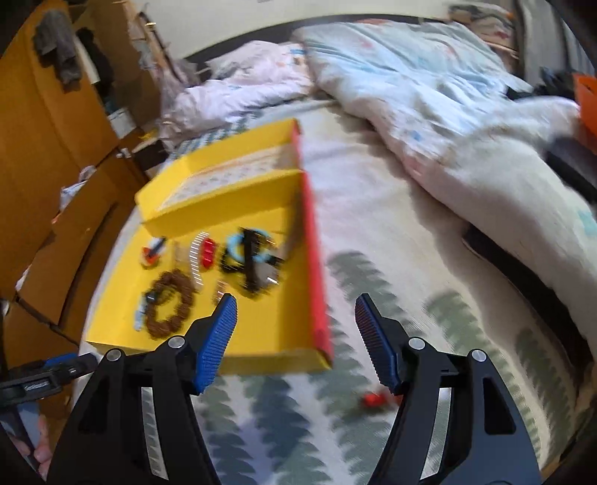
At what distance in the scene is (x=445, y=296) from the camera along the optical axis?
7.80 inches

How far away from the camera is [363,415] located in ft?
0.476

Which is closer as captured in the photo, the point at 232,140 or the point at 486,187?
the point at 486,187

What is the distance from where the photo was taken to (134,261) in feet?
1.127

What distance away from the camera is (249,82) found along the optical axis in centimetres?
81.3

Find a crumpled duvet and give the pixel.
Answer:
[429,112]

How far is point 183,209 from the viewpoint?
14.35 inches

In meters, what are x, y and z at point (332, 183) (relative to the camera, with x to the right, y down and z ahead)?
(0.061, -0.091, 0.368)

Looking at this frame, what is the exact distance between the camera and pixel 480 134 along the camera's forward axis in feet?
0.682

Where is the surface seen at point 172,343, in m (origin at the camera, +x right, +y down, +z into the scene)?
(-0.045, 0.038, 0.070)

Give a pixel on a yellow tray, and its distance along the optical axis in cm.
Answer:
(261, 358), 15.1 cm

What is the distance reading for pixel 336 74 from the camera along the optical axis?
2.161 ft

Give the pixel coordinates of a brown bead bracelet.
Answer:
[170, 307]

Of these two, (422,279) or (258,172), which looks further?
(258,172)

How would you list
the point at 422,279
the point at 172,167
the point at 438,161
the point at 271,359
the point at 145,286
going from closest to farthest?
the point at 271,359 < the point at 422,279 < the point at 438,161 < the point at 145,286 < the point at 172,167

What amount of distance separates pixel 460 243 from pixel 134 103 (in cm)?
210.8

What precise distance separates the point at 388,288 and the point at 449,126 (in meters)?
0.288

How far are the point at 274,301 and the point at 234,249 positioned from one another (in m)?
0.089

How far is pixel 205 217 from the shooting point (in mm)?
376

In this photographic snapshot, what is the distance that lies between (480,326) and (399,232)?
153mm
